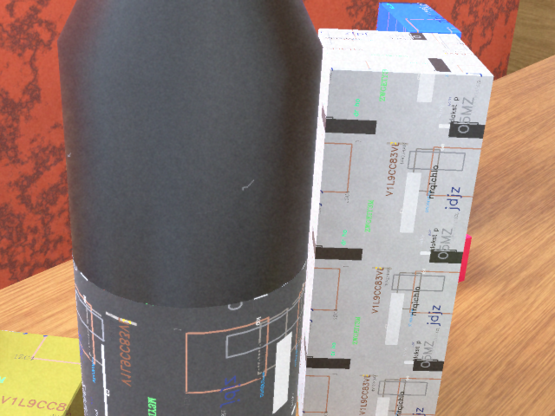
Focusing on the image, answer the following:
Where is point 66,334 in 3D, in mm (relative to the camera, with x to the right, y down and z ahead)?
(-134, 81, 505)

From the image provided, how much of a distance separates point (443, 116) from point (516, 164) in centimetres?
48.0

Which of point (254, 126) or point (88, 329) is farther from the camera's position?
point (88, 329)

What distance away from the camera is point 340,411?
0.42 m

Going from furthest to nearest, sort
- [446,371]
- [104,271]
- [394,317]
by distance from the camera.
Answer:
1. [446,371]
2. [394,317]
3. [104,271]

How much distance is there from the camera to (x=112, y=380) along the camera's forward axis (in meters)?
0.28

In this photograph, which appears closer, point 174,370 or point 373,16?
point 174,370

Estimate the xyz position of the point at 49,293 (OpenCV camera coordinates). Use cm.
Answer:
(-15.6, 5.9, 54.8)

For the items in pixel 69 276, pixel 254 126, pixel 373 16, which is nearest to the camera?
pixel 254 126

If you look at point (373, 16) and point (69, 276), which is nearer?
point (69, 276)

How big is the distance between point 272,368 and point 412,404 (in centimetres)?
15.8

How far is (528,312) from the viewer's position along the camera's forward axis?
0.56 metres

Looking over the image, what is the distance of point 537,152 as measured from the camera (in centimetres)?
83.2

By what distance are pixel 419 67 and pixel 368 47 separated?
36 millimetres

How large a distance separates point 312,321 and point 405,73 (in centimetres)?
13.3

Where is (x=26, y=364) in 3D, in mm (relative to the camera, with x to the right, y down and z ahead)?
(-136, 85, 432)

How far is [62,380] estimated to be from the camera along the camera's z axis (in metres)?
0.42

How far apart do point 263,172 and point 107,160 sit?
0.05 metres

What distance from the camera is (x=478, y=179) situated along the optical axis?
0.76m

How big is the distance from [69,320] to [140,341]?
0.875 ft

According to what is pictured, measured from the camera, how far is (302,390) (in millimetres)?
431

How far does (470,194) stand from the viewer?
1.209 ft

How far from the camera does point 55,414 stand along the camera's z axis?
39.7 cm
